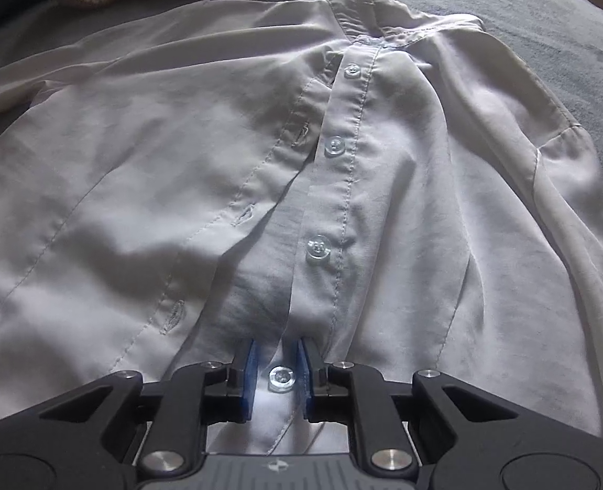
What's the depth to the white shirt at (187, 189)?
About 200 millimeters.

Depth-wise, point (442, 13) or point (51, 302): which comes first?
Point (51, 302).

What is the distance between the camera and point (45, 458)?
About 46 millimeters.

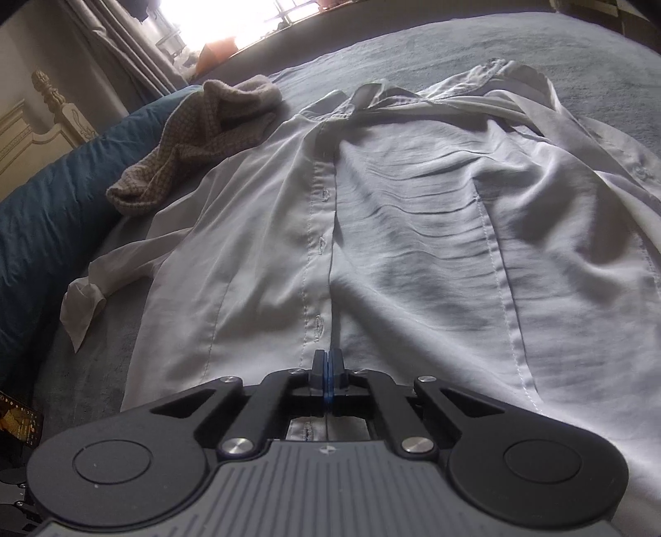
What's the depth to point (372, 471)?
About 50 millimeters.

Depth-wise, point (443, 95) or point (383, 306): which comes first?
Point (383, 306).

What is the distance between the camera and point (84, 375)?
About 302 millimeters.

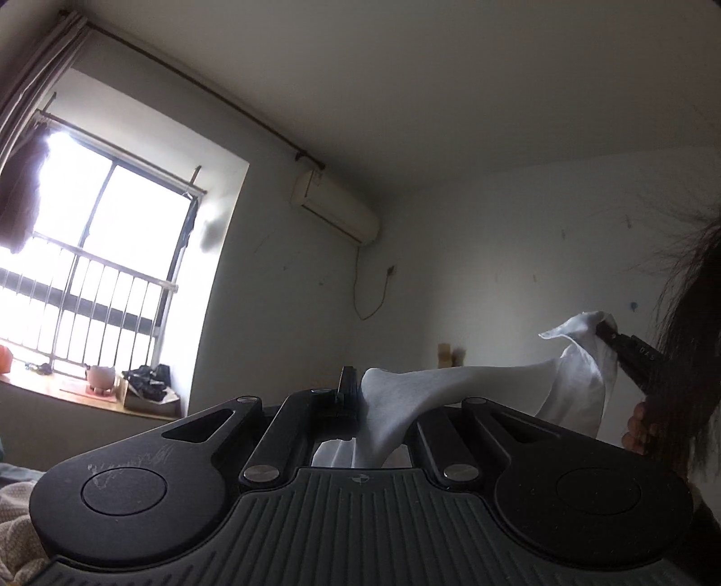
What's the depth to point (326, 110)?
About 1917 millimeters.

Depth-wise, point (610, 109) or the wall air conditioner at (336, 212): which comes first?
Point (610, 109).

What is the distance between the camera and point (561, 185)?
About 1903 millimeters.

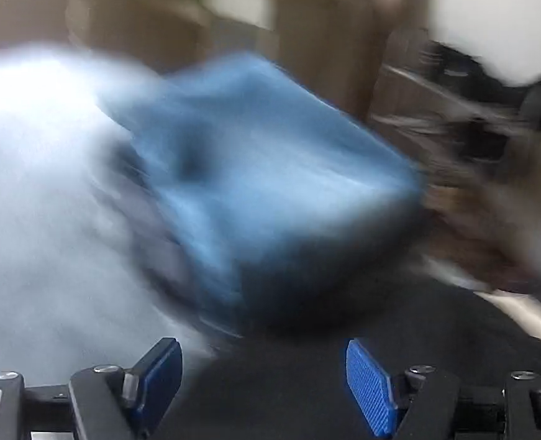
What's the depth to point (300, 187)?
About 336 millimeters.

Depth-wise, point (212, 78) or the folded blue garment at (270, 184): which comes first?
The folded blue garment at (270, 184).

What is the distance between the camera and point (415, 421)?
About 71 millimeters.

